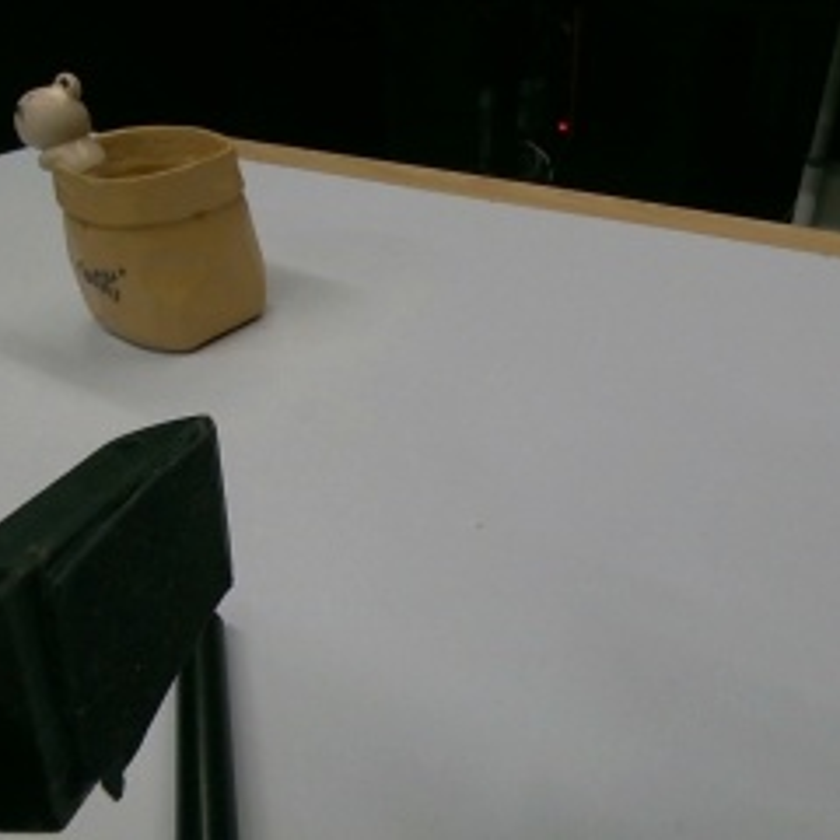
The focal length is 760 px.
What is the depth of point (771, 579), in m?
0.213
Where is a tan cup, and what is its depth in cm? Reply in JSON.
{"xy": [162, 236], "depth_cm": 29.8}
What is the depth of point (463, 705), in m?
0.182
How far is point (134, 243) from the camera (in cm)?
29.8
